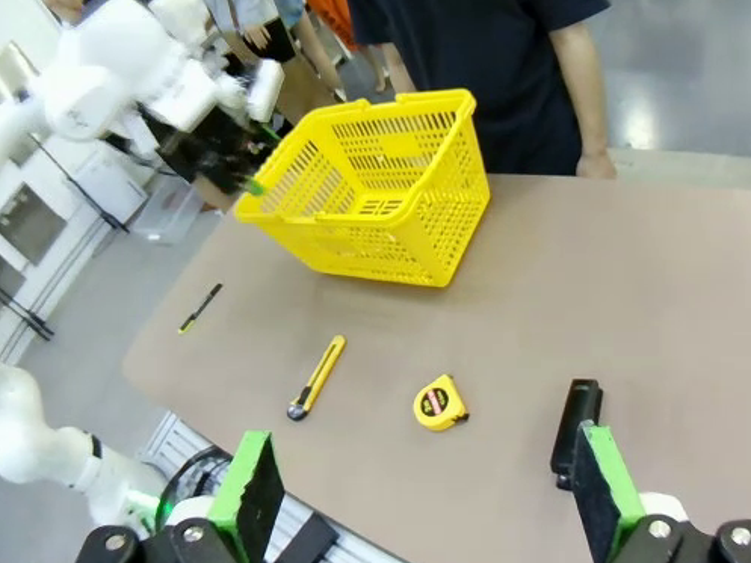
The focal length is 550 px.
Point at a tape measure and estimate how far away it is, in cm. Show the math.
Position in the image: (438, 406)
Edge pixels: (415, 416), (459, 395)
Apparent span = √((459 - 415)² + (416 - 395)²) = 49 px
Actual span ≈ 6.0 cm
Depth = focal length × actual span / apparent span = 550 × 6.0 / 49 = 67.3 cm
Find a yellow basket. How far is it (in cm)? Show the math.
Position in the image: (378, 195)
Edge pixels: (361, 100), (361, 276)
Apparent span = 276 - 100 = 176 px
Actual span ≈ 28.9 cm
Depth = focal length × actual span / apparent span = 550 × 28.9 / 176 = 90.3 cm
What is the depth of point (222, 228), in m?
1.230
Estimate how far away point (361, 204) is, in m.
1.005
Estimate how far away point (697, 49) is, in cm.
231.5
